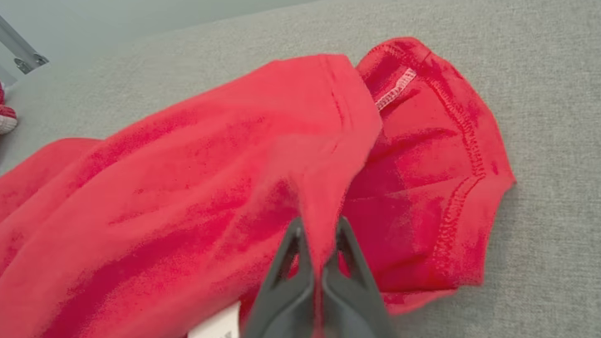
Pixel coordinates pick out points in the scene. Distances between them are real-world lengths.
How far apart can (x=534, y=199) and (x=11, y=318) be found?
23.8 cm

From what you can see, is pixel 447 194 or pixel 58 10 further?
pixel 58 10

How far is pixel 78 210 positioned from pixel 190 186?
0.049 meters

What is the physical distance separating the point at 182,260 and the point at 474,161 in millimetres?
143

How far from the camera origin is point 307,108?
192 millimetres

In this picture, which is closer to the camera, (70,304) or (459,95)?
(70,304)

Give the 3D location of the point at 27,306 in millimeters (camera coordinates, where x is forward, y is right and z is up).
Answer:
(170, -116, -58)

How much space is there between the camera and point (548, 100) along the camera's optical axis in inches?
8.50

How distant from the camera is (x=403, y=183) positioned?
0.204m

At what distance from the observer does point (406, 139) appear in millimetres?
218

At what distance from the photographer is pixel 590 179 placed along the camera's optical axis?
181 mm

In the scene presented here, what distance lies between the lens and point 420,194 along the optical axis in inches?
7.11

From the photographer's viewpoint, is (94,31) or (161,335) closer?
(161,335)

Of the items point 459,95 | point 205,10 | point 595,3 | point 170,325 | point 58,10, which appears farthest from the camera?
point 58,10

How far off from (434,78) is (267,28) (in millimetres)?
195

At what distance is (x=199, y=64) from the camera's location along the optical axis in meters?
0.384

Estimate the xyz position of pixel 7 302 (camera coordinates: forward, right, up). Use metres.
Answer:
(0.173, -0.128, -0.058)

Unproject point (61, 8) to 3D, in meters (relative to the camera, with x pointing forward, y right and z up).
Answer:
(0.887, -0.508, 0.342)

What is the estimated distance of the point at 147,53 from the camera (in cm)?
44.9

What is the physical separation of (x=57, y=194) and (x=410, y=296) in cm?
17.3

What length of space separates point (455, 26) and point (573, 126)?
11.9 centimetres

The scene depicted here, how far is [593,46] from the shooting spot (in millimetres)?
230

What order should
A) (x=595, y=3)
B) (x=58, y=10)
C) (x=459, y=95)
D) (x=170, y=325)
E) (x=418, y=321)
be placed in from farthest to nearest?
(x=58, y=10), (x=595, y=3), (x=459, y=95), (x=418, y=321), (x=170, y=325)
